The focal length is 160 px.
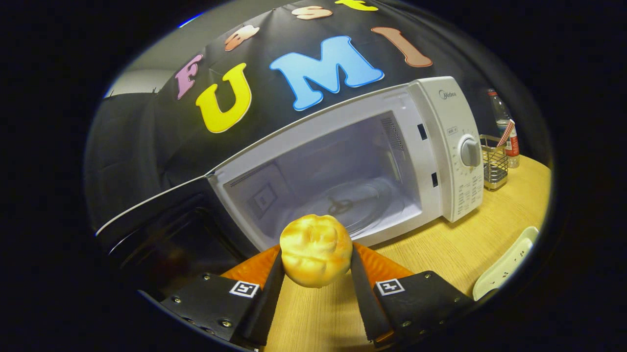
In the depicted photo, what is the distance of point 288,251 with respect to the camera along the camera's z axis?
4.42 inches

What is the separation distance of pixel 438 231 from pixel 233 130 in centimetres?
70.2

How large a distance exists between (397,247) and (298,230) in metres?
0.175

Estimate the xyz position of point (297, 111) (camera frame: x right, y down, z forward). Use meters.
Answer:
(-0.069, -0.277, 0.492)

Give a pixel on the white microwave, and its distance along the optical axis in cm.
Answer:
(441, 146), 15.0 cm

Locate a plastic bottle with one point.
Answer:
(502, 123)

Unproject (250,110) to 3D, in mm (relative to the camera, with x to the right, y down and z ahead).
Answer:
(-251, -307, 506)

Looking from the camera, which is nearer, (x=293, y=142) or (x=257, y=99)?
(x=293, y=142)

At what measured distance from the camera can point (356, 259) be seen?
0.345 feet

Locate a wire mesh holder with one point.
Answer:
(494, 168)

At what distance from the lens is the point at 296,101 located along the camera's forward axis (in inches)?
18.93

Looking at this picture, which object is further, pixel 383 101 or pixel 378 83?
pixel 378 83

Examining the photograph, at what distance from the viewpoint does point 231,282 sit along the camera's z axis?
0.061 metres

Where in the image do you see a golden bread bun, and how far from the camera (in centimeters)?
(316, 249), 11.0 centimeters

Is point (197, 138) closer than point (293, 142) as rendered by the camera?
No

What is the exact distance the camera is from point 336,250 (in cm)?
11.2

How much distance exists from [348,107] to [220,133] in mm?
598

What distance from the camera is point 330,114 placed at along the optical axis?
6.33 inches

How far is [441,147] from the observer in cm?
14.9

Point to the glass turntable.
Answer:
(352, 203)

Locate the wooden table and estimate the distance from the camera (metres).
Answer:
[421,244], 0.185 metres

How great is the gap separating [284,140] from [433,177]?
0.205 meters

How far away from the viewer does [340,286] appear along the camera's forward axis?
179mm
